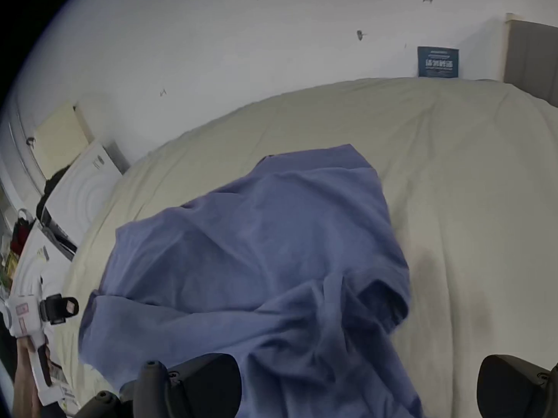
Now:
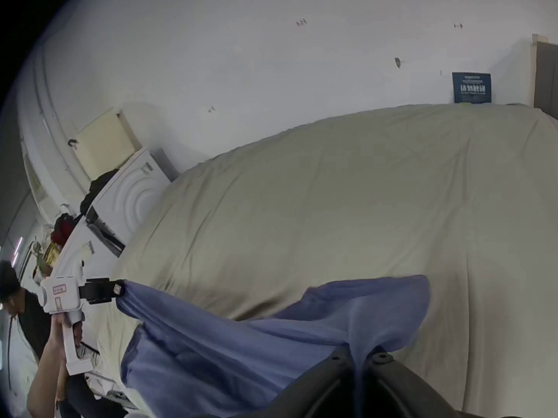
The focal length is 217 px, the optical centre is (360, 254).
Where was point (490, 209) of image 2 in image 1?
[464, 169]
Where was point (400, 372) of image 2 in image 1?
on the gripper
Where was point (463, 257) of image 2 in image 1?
[434, 225]
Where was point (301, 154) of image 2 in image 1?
[246, 128]
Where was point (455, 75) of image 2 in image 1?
[420, 49]
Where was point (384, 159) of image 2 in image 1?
[335, 123]
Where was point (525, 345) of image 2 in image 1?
[527, 338]
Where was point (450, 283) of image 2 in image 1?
[419, 260]
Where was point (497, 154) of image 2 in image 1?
[468, 117]
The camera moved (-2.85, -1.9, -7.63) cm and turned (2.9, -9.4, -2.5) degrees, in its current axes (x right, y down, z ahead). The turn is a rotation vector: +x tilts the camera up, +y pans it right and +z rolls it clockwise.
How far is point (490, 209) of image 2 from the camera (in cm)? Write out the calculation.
Match in image 1: (464, 169)
Lens distortion: too large to triangulate
Estimated depth ≈ 30.8 cm
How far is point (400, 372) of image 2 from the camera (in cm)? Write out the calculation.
Match in image 1: it moves with the camera, so can't triangulate
Estimated depth ≈ 7.8 cm
